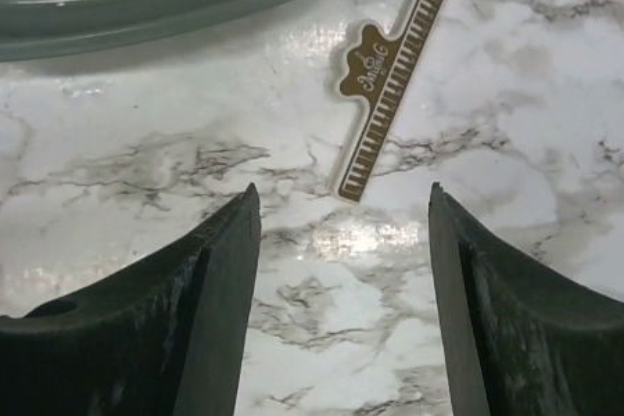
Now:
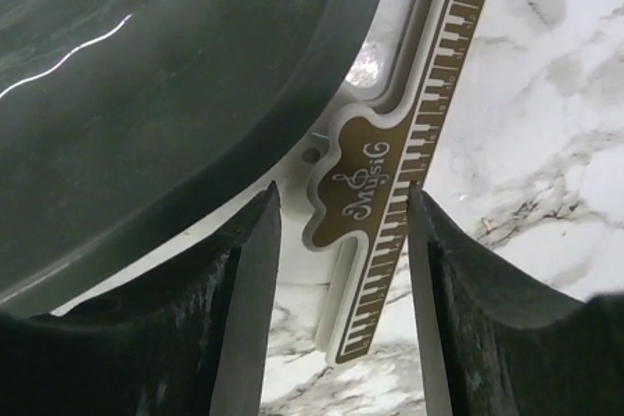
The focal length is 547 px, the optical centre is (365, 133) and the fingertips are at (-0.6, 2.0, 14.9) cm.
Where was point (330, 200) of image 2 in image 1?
[352, 66]
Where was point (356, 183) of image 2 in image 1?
[367, 64]
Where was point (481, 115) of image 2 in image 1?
[443, 62]
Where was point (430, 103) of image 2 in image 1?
[413, 37]
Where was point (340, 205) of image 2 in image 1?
[357, 73]
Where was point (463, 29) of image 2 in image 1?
[433, 3]
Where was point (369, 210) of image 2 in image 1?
[372, 87]
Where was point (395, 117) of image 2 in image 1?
[393, 36]
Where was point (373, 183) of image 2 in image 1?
[376, 70]
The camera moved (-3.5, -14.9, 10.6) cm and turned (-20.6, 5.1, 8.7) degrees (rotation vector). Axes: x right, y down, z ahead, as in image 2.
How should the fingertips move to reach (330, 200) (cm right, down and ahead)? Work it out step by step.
Same point in image 1: (352, 66)
Lens distortion: small
Corrected for the turn = (352, 66) rotated by (20.6, -5.1, -8.7) degrees = (271, -146)
Disparity in y = -146 - 200 = -346 px
Pixels from centre = -146 - 133 = -279 px
Depth = (focal length · move down - pixels from centre · move ahead) / disparity = (547 · (-14.9) - (-279) · 10.6) / (-346) = (-8150.3 - (-2957.4)) / (-346) = -5192.9 / (-346) = 15.0 cm
Right of the camera = (x - centre x) · depth / focal length = (330 - 365) · 15.0 / 547 = -1.0 cm
Down from the camera = (y - centre y) · depth / focal length = (200 - 133) · 15.0 / 547 = 1.8 cm
From the fingertips = (right, down, depth) - fingertips = (-1.0, 1.8, 15.0) - (-0.6, 2.0, 14.9) = (-0.4, -0.2, 0.1) cm
Between the fingers? yes
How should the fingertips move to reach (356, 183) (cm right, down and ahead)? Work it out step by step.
Same point in image 1: (367, 64)
Lens distortion: small
Corrected for the turn = (367, 64) rotated by (20.6, -5.1, -8.7) degrees = (287, -151)
Disparity in y = -151 - 183 = -334 px
Pixels from centre = -151 - 133 = -284 px
Depth = (focal length · move down - pixels from centre · move ahead) / disparity = (547 · (-14.9) - (-284) · 10.6) / (-334) = (-8150.3 - (-3010.4)) / (-334) = -5139.9 / (-334) = 15.4 cm
Right of the camera = (x - centre x) · depth / focal length = (356 - 365) · 15.4 / 547 = -0.3 cm
Down from the camera = (y - centre y) · depth / focal length = (183 - 133) · 15.4 / 547 = 1.4 cm
From the fingertips = (right, down, depth) - fingertips = (-0.3, 1.4, 15.4) - (-0.6, 2.0, 14.9) = (0.3, -0.6, 0.5) cm
Between the fingers? maybe
